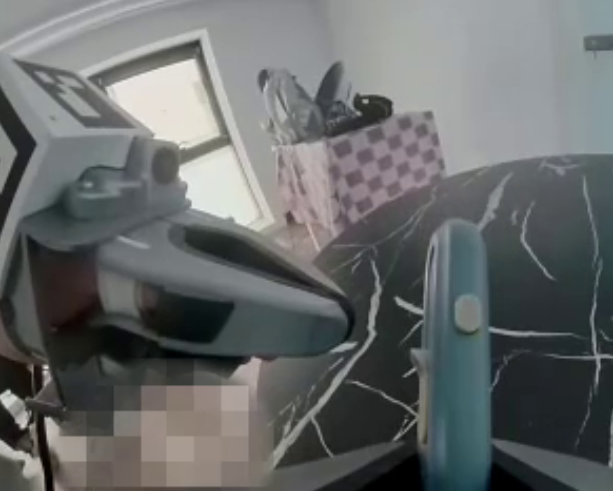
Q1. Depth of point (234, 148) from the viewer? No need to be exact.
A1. About 323 cm

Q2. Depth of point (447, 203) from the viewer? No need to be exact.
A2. About 50 cm

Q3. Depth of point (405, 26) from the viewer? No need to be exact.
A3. About 209 cm

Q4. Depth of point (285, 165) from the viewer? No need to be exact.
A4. About 204 cm

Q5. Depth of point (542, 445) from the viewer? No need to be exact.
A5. About 12 cm

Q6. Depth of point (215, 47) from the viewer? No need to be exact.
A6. About 277 cm

